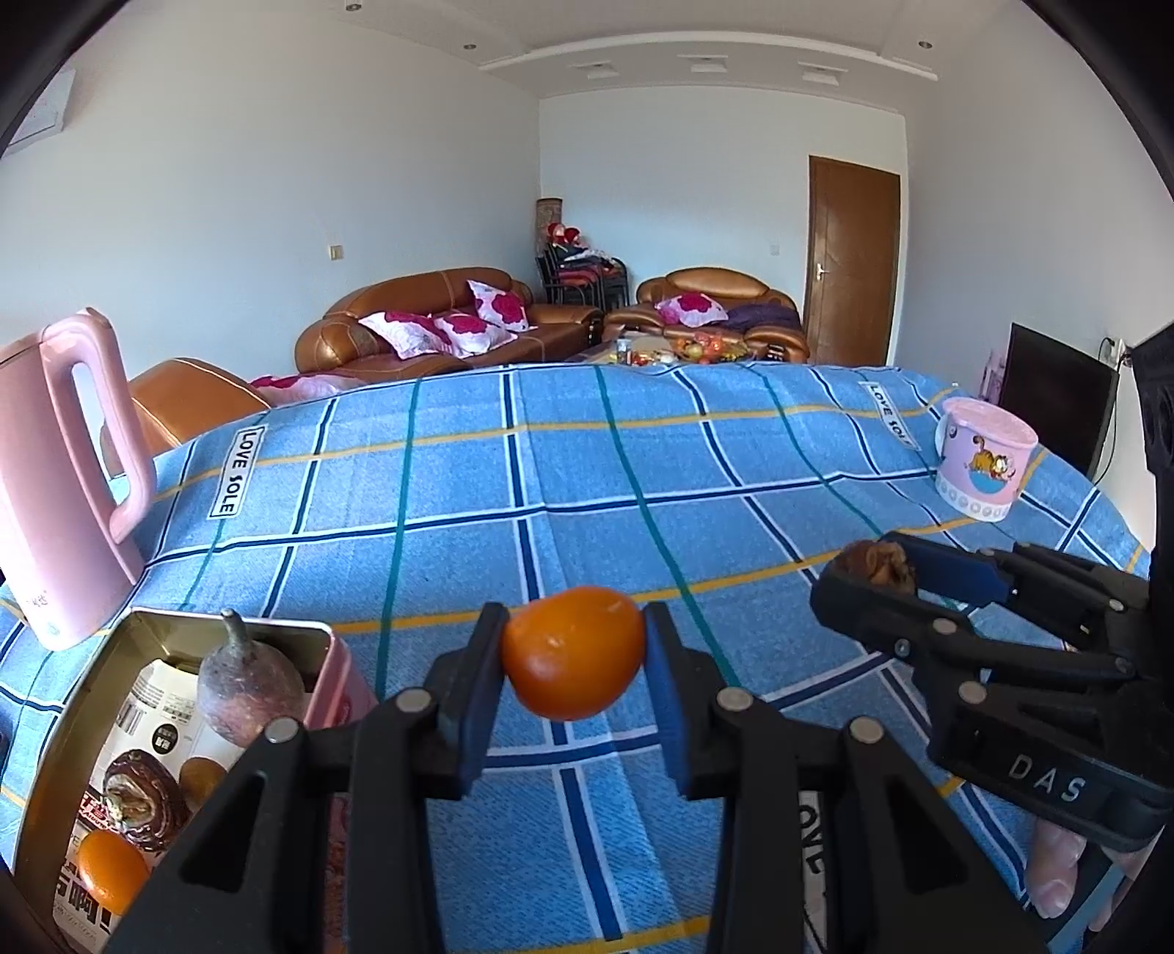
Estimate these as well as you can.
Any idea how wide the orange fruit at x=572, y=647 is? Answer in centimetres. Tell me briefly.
The width across the orange fruit at x=572, y=647 works out to 3.5 centimetres.
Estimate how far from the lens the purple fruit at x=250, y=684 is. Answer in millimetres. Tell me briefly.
In this image, the depth of the purple fruit at x=250, y=684 is roughly 125 millimetres.
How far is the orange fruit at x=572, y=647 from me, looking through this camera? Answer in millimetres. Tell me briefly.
Looking through the camera, the orange fruit at x=572, y=647 is about 97 millimetres away.
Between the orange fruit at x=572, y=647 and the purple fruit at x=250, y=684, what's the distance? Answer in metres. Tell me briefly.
Between the orange fruit at x=572, y=647 and the purple fruit at x=250, y=684, the distance is 0.128 metres.
